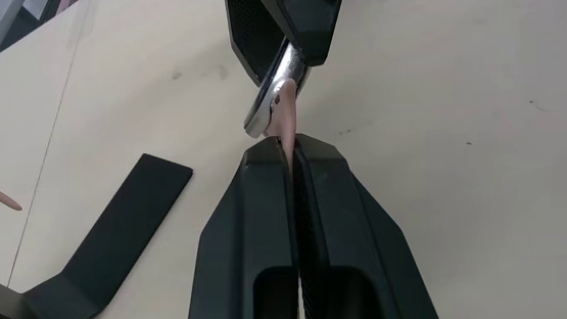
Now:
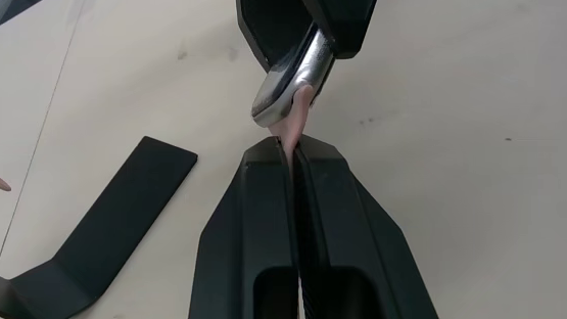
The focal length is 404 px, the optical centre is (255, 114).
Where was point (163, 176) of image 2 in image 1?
[162, 190]
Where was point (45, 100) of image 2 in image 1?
[49, 123]
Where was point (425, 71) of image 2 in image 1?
[396, 82]
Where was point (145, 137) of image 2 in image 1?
[144, 154]
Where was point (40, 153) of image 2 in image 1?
[46, 174]
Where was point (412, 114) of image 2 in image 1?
[384, 123]
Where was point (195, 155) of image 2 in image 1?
[191, 170]
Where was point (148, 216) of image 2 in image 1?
[149, 228]
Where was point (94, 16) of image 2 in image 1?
[93, 40]
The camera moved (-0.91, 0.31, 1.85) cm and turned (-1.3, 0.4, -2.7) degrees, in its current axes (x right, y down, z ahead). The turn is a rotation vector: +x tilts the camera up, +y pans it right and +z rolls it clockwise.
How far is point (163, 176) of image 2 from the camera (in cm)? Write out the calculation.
In image 1: (162, 190)
Lens distortion: small
Corrected for the turn = (162, 190) rotated by (1.3, -0.4, 2.7) degrees = (156, 176)
Shift in x = 156 - 163 = -7 px, too small to triangulate
Estimated depth: about 25.2 cm
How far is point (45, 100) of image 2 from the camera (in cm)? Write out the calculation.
In image 1: (49, 123)
Lens distortion: small
Corrected for the turn = (49, 123) rotated by (1.3, -0.4, 2.7) degrees = (45, 104)
Shift in y = 104 - 100 = 4 px, too small to triangulate
Estimated depth: about 42.2 cm
